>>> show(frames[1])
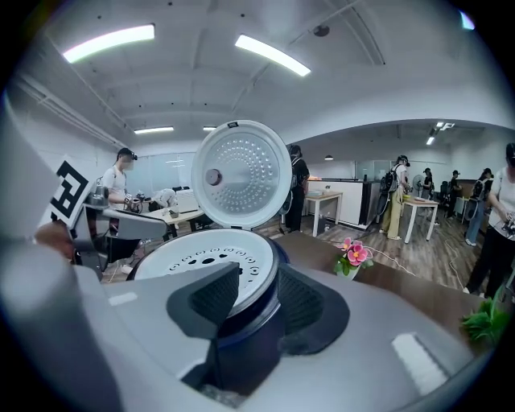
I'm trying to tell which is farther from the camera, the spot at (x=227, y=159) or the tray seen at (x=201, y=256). The spot at (x=227, y=159)
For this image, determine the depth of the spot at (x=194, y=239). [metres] Roughly 0.26 m
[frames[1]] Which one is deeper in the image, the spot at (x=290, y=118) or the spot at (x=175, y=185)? The spot at (x=175, y=185)
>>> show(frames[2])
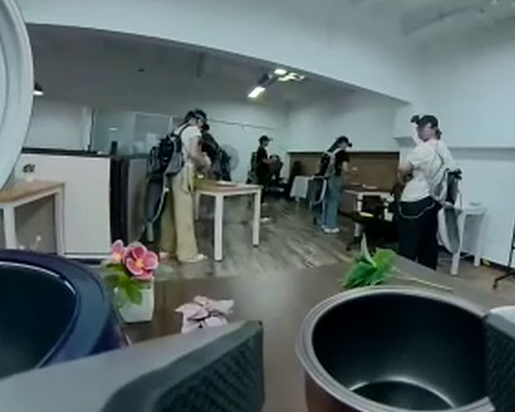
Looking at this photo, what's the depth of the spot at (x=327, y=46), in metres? Roughly 2.87 m
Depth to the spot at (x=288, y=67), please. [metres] Roughly 2.83 m
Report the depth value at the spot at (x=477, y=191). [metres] Roughly 2.47 m
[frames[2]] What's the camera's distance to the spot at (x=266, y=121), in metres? Roughly 5.78 m
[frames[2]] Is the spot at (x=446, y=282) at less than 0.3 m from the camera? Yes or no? No
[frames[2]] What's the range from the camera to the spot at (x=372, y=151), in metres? Roughly 4.27 m
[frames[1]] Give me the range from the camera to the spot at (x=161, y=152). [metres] Roughly 3.91 m
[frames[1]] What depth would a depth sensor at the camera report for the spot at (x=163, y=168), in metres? Roughly 4.11 m
